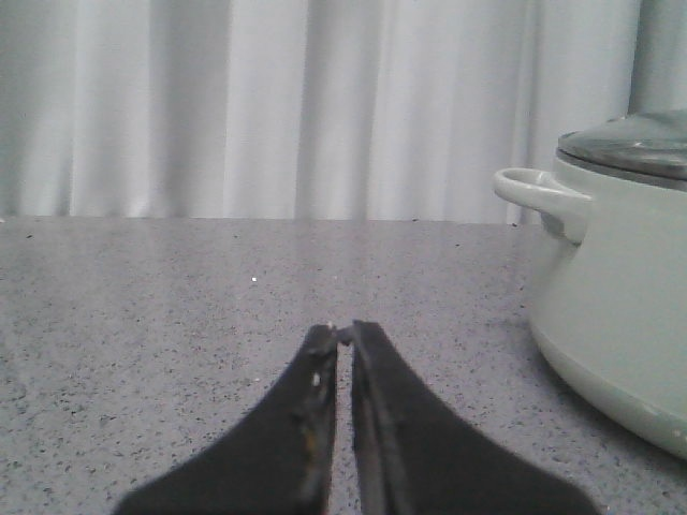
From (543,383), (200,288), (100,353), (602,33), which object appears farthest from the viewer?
(602,33)

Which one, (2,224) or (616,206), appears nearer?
(616,206)

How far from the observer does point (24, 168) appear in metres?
0.662

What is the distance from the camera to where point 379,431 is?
0.233 feet

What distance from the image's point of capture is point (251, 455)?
64 millimetres

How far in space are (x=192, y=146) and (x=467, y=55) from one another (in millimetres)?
350

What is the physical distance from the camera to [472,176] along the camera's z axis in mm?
663

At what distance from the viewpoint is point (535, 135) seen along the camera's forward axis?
2.191 feet

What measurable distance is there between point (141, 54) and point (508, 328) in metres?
0.500

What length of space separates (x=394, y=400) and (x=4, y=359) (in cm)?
35.0

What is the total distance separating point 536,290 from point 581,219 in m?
0.066

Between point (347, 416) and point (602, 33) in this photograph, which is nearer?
point (347, 416)

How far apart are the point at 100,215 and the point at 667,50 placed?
72.3 cm

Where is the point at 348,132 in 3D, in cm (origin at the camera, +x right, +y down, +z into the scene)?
(0.5, -12.9, 66.0)

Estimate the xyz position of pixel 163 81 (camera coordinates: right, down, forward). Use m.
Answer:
(-0.212, -0.182, 0.625)

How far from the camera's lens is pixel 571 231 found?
27.0 centimetres

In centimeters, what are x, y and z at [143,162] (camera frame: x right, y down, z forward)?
(-24.7, -9.1, 65.4)

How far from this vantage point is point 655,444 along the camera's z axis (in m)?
0.258

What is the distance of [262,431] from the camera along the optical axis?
0.070 m

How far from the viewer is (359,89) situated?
2.121 feet

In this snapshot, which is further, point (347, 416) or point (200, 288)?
point (200, 288)

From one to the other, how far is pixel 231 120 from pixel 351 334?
57.7cm

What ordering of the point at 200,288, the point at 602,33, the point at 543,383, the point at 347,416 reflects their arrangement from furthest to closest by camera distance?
the point at 602,33 > the point at 200,288 > the point at 543,383 > the point at 347,416
